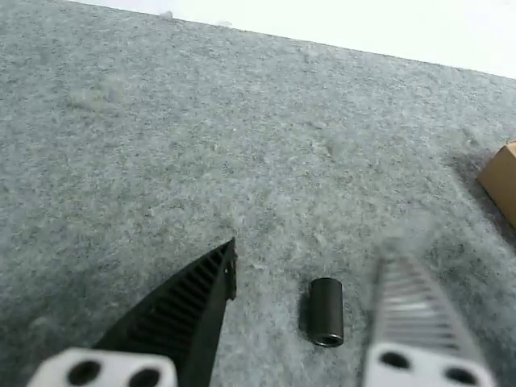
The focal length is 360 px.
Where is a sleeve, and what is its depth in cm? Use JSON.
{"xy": [326, 311], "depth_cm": 19.0}
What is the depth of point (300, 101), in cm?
33.4
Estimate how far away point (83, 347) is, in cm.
16.7
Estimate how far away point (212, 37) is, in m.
0.375
